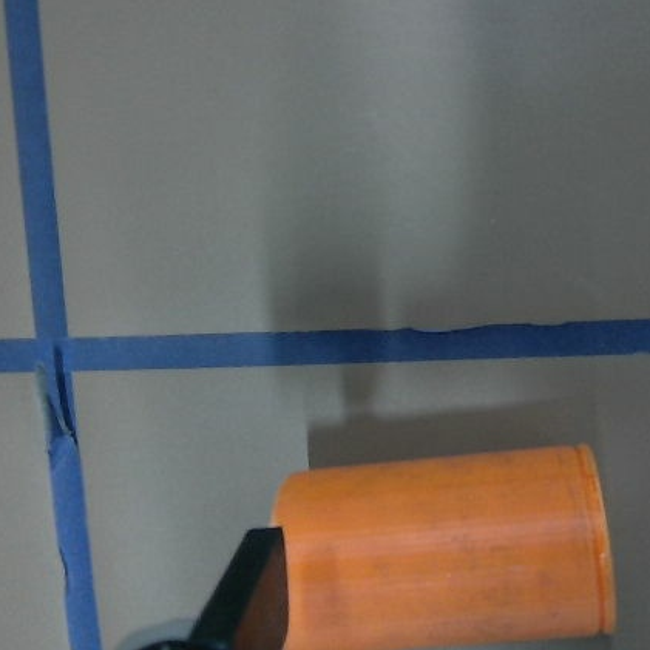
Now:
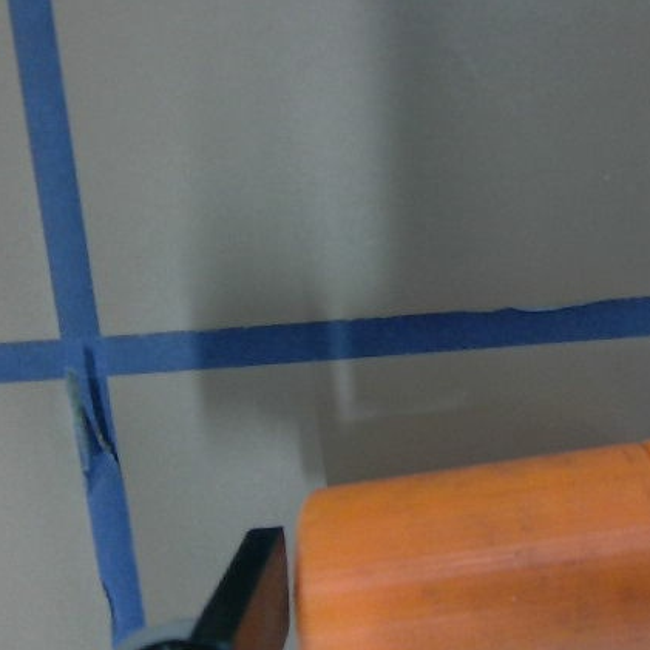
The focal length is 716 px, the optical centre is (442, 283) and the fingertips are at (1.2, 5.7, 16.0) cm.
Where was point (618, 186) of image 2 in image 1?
[503, 229]
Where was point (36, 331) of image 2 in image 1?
[15, 330]
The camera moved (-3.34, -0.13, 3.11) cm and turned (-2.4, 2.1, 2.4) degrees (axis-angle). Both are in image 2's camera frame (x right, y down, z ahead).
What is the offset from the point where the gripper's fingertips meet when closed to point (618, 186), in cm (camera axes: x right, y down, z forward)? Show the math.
Same point in image 1: (503, 229)
Lens distortion: small
Corrected for the turn = (503, 229) rotated by (2.4, -2.1, -2.4) degrees = (474, 197)
Parallax in x = 474 - 618 = -144 px
Pixels from centre = 474 - 442 = 32 px
Depth = (focal length · move right - pixels from centre · move ahead) / parallax = (716 · (-3.34) - 32 · 3.11) / (-144) = (-2391.44 - 99.52) / (-144) = -2490.96 / (-144) = 17.3 cm
Right of the camera = (x - centre x) · depth / focal length = (618 - 442) · 17.3 / 716 = 4.3 cm
Down from the camera = (y - centre y) · depth / focal length = (186 - 283) · 17.3 / 716 = -2.3 cm
From the fingertips = (right, down, depth) - fingertips = (4.3, -2.3, 17.3) - (1.2, 5.7, 16.0) = (3.1, -8.0, 1.3) cm
Would closing now pinch that exact spot? no
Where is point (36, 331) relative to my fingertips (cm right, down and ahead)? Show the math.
Same point in image 1: (15, 330)
Lens distortion: small
Corrected for the turn = (15, 330) rotated by (2.4, -2.1, -2.4) degrees = (-18, 319)
Parallax in x = -18 - 36 = -54 px
Pixels from centre = -18 - 442 = -460 px
Depth = (focal length · move right - pixels from centre · move ahead) / parallax = (716 · (-3.34) - (-460) · 3.11) / (-54) = (-2391.44 - (-1430.6)) / (-54) = -960.84 / (-54) = 17.8 cm
Right of the camera = (x - centre x) · depth / focal length = (36 - 442) · 17.8 / 716 = -10.1 cm
Down from the camera = (y - centre y) · depth / focal length = (331 - 283) · 17.8 / 716 = 1.2 cm
From the fingertips = (right, down, depth) - fingertips = (-10.1, 1.2, 17.8) - (1.2, 5.7, 16.0) = (-11.3, -4.5, 1.8) cm
Would closing now pinch that exact spot? no
